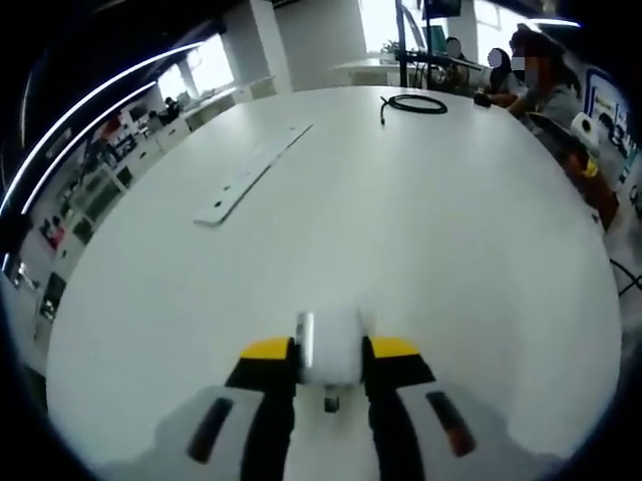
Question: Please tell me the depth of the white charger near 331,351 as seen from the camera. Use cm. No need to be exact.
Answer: Close to 9 cm.

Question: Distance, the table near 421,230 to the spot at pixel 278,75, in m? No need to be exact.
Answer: About 4.77 m, straight-line.

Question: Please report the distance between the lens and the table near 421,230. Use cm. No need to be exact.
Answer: The table near 421,230 sits about 18 cm away.

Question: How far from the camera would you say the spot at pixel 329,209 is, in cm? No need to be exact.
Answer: The depth is 22 cm.

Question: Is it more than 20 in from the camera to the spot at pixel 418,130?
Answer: no

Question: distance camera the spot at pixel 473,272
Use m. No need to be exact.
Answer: It's 0.14 m away.

